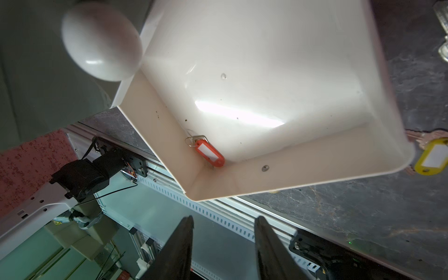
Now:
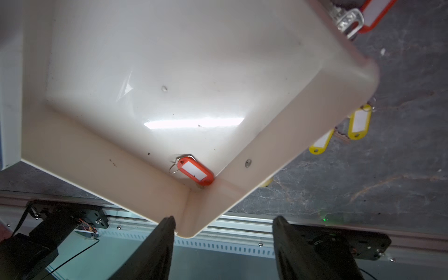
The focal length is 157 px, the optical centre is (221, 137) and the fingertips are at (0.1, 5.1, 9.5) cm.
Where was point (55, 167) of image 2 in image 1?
[130, 115]
